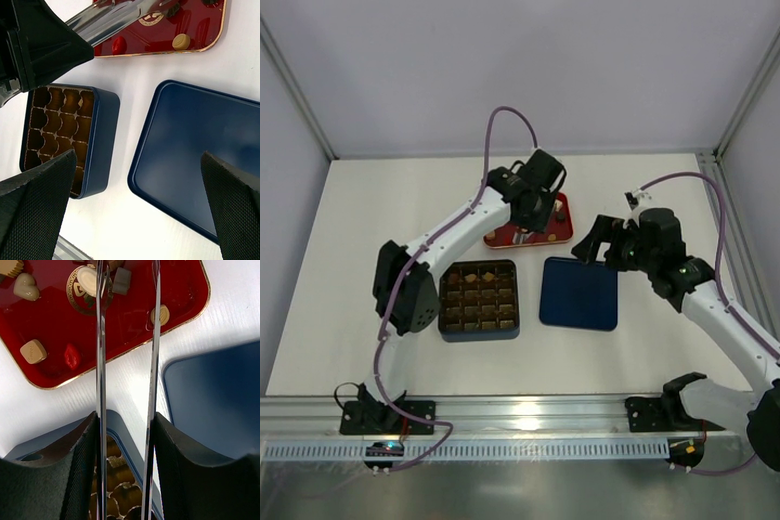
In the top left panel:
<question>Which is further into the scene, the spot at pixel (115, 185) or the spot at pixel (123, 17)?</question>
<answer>spot at pixel (115, 185)</answer>
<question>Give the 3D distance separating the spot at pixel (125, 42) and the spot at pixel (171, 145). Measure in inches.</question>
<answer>8</answer>
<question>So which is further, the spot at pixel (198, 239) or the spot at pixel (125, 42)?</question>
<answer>spot at pixel (125, 42)</answer>
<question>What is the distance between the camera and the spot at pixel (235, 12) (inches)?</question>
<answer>11</answer>
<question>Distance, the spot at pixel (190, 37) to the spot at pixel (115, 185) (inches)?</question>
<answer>10</answer>
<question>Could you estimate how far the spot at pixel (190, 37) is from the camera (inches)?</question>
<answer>12</answer>
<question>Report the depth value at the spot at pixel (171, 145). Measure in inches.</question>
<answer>12</answer>
